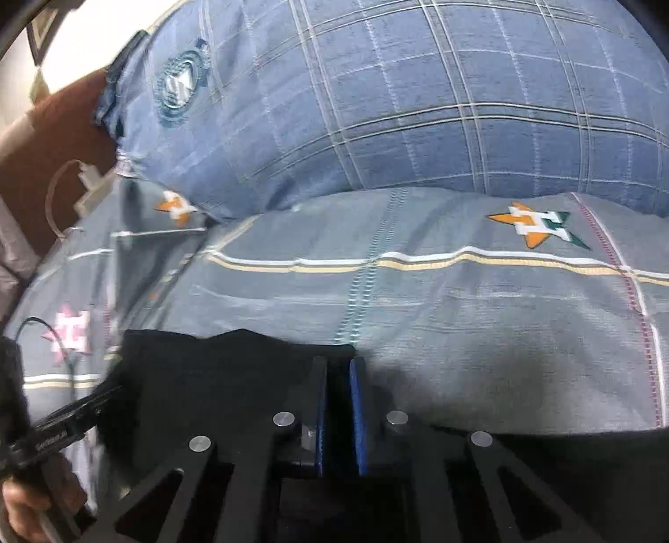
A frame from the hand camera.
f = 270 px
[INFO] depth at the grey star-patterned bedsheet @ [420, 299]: 18.3 cm.
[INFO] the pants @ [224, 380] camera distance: 15.6 cm.
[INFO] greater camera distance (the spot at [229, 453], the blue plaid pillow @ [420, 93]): The blue plaid pillow @ [420, 93].
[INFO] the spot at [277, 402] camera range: 13.0 cm.
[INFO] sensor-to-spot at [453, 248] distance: 21.2 cm.
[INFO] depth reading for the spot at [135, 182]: 40.0 cm.
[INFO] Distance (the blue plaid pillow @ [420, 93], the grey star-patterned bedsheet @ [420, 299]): 23.3 cm.
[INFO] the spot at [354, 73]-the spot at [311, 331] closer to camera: The spot at [311, 331].
